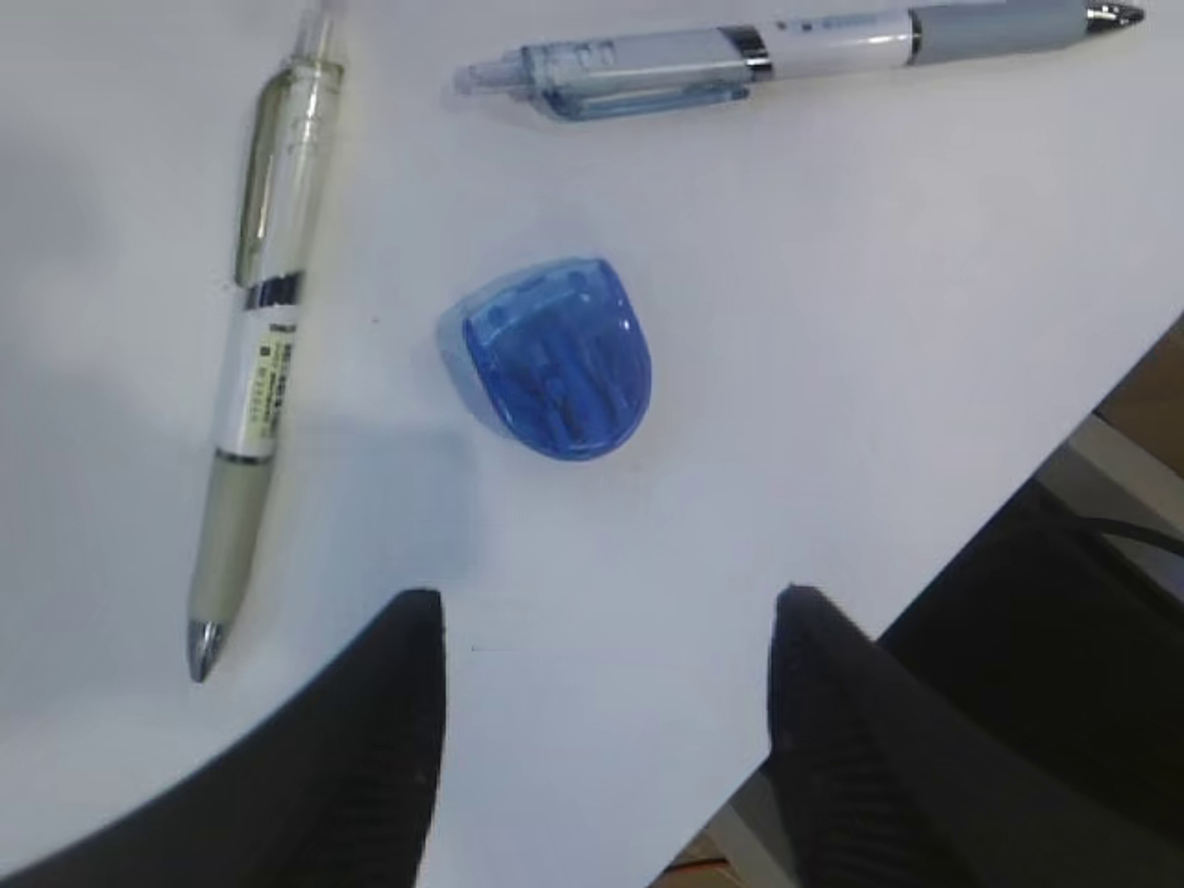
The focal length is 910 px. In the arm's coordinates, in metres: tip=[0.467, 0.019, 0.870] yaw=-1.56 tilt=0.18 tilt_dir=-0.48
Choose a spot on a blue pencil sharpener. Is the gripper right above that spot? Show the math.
Blue pencil sharpener: at (557, 361)
Going straight down, the gripper lands at: (569, 462)
Error right in the image ≈ -0.004 m
Error up in the image ≈ 0.026 m
Image right, in the arm's axes = (cos(yaw), sin(yaw)) = (cos(-1.56), sin(-1.56)) = (0.011, -1.000)
Image up, in the arm's axes = (-sin(yaw), cos(yaw)) = (1.000, 0.011)
Move = error right × image right + error up × image up = -0.004 × (0.011, -1.000) + 0.026 × (1.000, 0.011) = (0.026, 0.004) m
Goal = tip + move = (0.467, 0.019) + (0.026, 0.004) = (0.493, 0.023) m
Length of the move = √(0.026² + 0.004²) = 0.026 m
Lined up (within 0.02 m)? 0.026 ≥ 0.02, so no
